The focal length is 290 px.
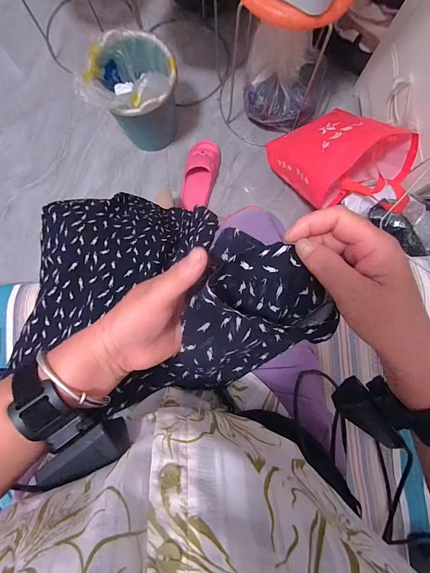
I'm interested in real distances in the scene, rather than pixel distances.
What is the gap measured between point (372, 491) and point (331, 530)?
38.9cm

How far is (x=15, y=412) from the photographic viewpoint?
0.21m

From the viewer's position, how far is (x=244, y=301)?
0.773 ft

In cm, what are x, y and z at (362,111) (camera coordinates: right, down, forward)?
(53.8, -63.7, 105.2)

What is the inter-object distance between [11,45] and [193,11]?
76.8 cm

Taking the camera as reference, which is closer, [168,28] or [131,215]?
[131,215]

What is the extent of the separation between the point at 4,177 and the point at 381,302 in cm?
129.8

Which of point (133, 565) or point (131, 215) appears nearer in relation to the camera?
point (133, 565)

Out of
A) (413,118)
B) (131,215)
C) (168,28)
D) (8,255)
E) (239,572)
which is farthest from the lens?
(168,28)

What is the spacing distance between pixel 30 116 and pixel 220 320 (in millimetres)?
1327

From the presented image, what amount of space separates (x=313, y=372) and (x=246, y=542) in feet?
0.88

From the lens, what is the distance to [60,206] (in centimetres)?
43.8

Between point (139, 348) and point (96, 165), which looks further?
point (96, 165)

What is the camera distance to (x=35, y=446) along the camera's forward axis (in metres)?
0.23

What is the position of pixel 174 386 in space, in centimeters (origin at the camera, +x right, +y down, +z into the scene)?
(-4.9, 12.2, 35.1)

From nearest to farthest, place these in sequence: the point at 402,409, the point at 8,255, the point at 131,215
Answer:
the point at 402,409 → the point at 131,215 → the point at 8,255

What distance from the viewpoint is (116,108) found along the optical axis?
803 millimetres

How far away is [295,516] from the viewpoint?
16.8 cm

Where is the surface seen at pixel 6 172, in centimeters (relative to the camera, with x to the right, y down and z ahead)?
(-76.8, -42.1, 106.5)

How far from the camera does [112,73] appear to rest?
90.6cm

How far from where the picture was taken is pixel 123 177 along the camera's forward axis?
105.3cm

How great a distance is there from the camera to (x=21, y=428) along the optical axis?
21.1 cm

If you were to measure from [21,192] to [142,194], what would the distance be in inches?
17.46
